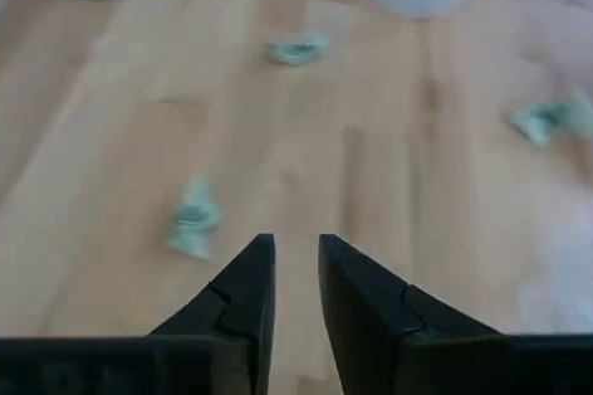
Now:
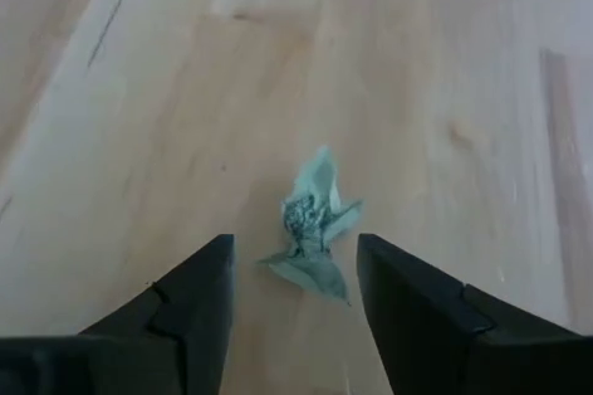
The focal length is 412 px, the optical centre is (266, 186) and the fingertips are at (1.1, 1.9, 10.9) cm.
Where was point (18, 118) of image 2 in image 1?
[25, 158]
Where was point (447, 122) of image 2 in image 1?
[284, 168]
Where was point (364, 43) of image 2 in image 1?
[241, 118]
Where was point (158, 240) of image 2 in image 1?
[99, 234]
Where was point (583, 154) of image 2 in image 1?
[362, 187]
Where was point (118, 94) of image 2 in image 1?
[87, 145]
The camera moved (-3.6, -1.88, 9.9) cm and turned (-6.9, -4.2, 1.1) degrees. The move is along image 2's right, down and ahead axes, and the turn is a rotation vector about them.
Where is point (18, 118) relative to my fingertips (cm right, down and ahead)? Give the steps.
Same point in image 1: (25, 158)
Lens distortion: small
With the camera's turn undone = (25, 158) rotated by (6.9, 4.2, -1.1) degrees = (60, 114)
Disparity in x = 60 − 18 = 42 px
Pixels from centre = 60 − 266 = -206 px
Depth = (focal length × move right − pixels from centre × move ahead) / disparity = (412 × (-3.6) − (-206) × 9.9) / 42 = (-1483.2 − (-2039.4)) / 42 = 556.2 / 42 = 13.2 cm
Right of the camera = (x − centre x) × depth / focal length = (18 − 266) × 13.2 / 412 = -7.9 cm
Down from the camera = (y − centre y) × depth / focal length = (118 − 186) × 13.2 / 412 = -2.2 cm
Offset = (right, down, depth) − fingertips = (-7.9, -2.2, 13.2) − (1.1, 1.9, 10.9) = (-9.0, -4.1, 2.3) cm
Would closing now pinch that exact spot? no
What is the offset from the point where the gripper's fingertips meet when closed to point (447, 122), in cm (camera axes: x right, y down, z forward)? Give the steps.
Same point in image 1: (284, 168)
Lens distortion: small
With the camera's turn undone = (284, 168) rotated by (6.9, 4.2, -1.1) degrees = (314, 117)
Disparity in x = 314 − 447 = -133 px
Pixels from centre = 314 − 266 = 48 px
Depth = (focal length × move right − pixels from centre × move ahead) / disparity = (412 × (-3.6) − 48 × 9.9) / (-133) = (-1483.2 − 475.2) / (-133) = -1958.4 / (-133) = 14.7 cm
Right of the camera = (x − centre x) × depth / focal length = (447 − 266) × 14.7 / 412 = 6.5 cm
Down from the camera = (y − centre y) × depth / focal length = (122 − 186) × 14.7 / 412 = -2.3 cm
Offset = (right, down, depth) − fingertips = (6.5, -2.3, 14.7) − (1.1, 1.9, 10.9) = (5.4, -4.2, 3.8) cm
Would closing now pinch that exact spot? no
